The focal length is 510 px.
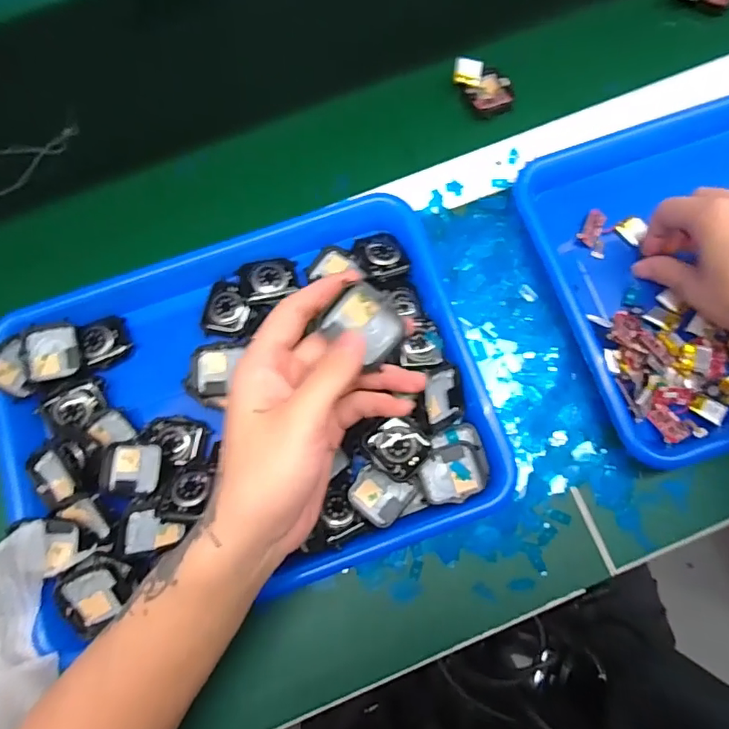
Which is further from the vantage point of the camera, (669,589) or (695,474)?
(669,589)

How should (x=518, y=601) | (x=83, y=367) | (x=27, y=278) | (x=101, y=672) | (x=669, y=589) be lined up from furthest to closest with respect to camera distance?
1. (x=669, y=589)
2. (x=27, y=278)
3. (x=83, y=367)
4. (x=518, y=601)
5. (x=101, y=672)

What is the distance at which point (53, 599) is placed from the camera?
33.3 centimetres

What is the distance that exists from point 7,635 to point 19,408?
0.488ft

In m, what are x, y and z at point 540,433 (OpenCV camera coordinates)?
(0.131, 0.051, 0.373)

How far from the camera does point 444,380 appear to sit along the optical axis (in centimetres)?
36.5

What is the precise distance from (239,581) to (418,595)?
0.160 meters

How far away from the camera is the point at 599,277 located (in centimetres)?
39.1

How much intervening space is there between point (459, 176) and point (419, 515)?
272mm

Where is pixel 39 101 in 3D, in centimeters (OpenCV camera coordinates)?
(-40.9, -33.2, 65.8)

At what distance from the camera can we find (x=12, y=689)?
0.326m

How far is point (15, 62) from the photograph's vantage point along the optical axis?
2.026ft

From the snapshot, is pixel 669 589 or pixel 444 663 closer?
pixel 444 663

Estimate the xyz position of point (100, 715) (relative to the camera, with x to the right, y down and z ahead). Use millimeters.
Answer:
(-128, 172, 260)

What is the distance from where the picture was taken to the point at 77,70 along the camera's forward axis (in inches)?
17.76

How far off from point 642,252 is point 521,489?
0.204 m

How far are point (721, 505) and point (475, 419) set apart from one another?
0.183m

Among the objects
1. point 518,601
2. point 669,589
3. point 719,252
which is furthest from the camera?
point 669,589

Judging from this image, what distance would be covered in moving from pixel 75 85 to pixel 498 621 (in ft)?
1.815

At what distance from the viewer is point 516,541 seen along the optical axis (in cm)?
35.9

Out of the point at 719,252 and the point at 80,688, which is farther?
the point at 719,252

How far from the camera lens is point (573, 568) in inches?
13.90

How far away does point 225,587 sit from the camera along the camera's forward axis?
249 mm
